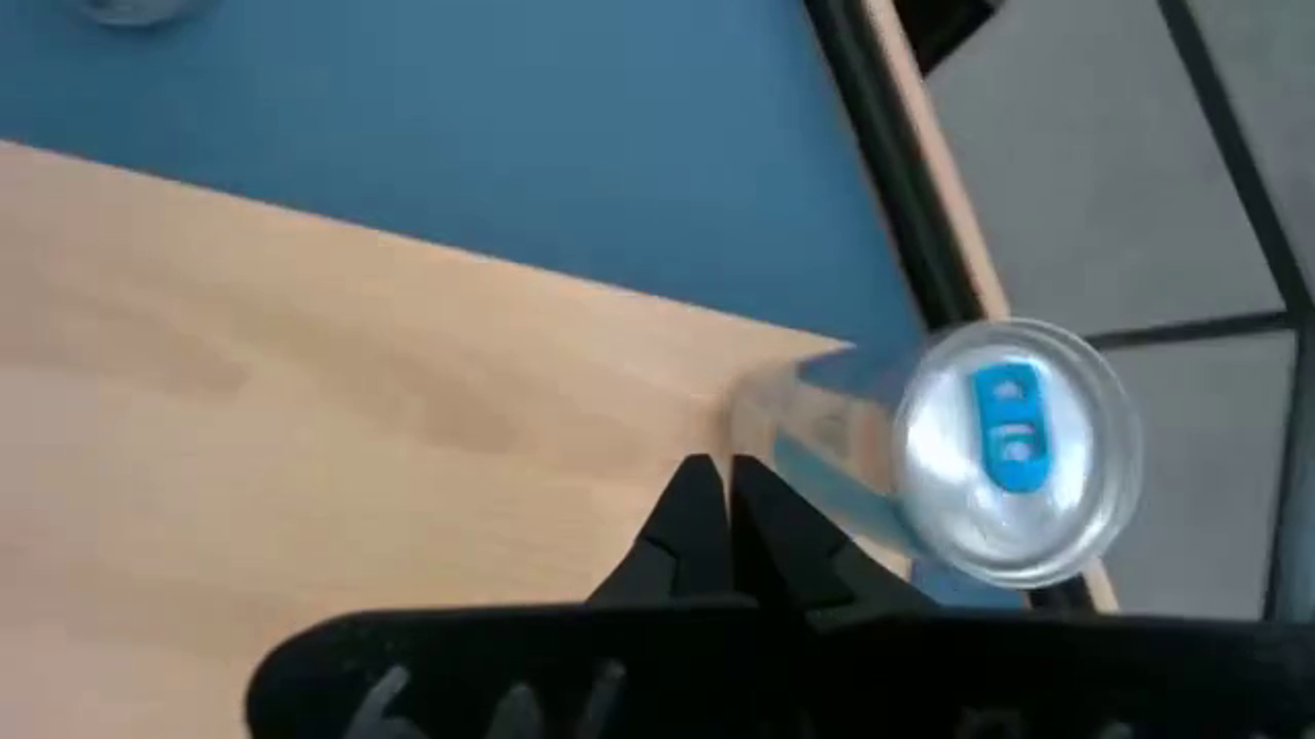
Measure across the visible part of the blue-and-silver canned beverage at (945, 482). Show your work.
True size ≈ 4.2 cm
Endpoints: (919, 351), (964, 570)
Size in the image = sqrt((964 - 919)^2 + (570 - 351)^2) = 224 px
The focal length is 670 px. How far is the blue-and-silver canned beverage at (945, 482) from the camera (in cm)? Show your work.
Depth = focal length * true size / size in the image = 670 * 4.2 / 224 = 12.6 cm
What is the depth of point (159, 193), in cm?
22.9
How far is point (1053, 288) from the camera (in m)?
1.253
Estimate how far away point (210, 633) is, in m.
0.220
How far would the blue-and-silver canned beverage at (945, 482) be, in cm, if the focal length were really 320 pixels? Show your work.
Depth = focal length * true size / size in the image = 320 * 4.2 / 224 = 6.0 cm
